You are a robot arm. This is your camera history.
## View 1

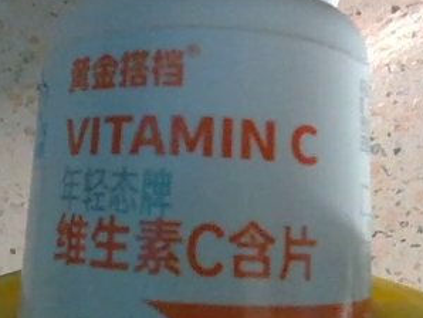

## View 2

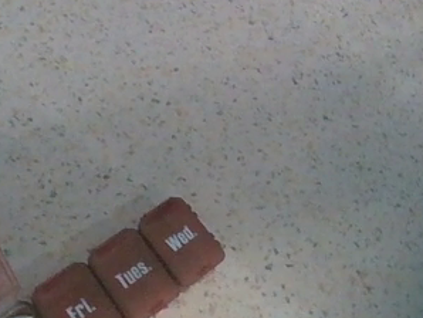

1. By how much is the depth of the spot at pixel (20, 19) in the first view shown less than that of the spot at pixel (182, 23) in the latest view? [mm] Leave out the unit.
250
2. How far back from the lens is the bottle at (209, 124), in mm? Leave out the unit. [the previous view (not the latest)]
53
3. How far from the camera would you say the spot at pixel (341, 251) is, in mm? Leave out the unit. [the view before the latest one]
58
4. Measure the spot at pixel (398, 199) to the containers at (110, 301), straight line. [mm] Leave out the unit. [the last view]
191
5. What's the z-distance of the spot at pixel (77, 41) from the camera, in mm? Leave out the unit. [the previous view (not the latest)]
59
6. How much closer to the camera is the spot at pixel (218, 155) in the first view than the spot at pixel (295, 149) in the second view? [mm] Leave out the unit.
289
